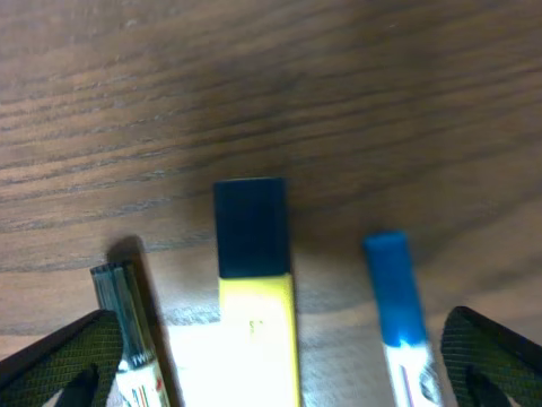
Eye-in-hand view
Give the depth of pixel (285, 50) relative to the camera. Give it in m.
0.139m
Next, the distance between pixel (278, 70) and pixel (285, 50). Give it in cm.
0.8cm
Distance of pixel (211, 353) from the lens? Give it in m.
0.142m
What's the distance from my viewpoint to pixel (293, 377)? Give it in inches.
5.0in
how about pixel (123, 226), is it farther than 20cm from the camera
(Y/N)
N
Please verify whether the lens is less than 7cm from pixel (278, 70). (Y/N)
N
